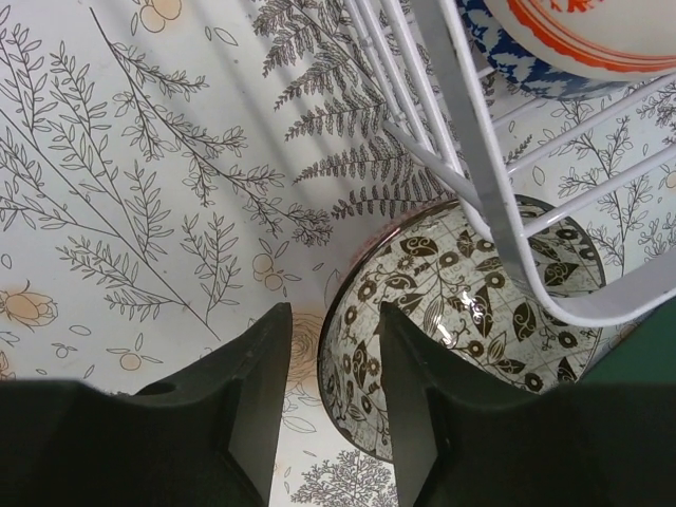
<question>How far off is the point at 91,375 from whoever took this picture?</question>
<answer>7.4 in, roughly.</answer>
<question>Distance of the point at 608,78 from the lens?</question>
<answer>5.1 in from the camera.</answer>
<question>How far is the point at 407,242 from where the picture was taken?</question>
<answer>About 7.2 in.</answer>
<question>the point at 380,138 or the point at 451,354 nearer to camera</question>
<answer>The point at 451,354 is in front.</answer>
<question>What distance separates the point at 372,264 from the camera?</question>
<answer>Depth: 7.2 in.</answer>
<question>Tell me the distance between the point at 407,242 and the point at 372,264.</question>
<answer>The distance is about 0.7 in.</answer>
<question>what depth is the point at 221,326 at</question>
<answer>About 7.6 in from the camera.</answer>
